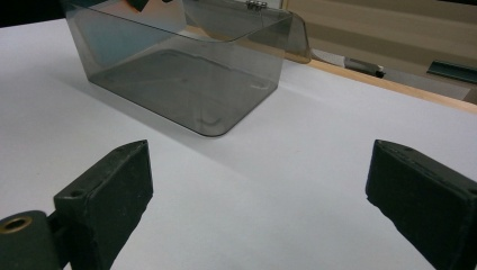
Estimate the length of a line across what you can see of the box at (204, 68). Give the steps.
Physical span ~ 25.4 cm
Endpoints: (83, 68), (281, 68)
Apparent span = 281 - 83 = 198 px
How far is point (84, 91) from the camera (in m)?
0.31
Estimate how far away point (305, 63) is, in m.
0.43
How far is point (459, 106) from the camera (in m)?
0.39
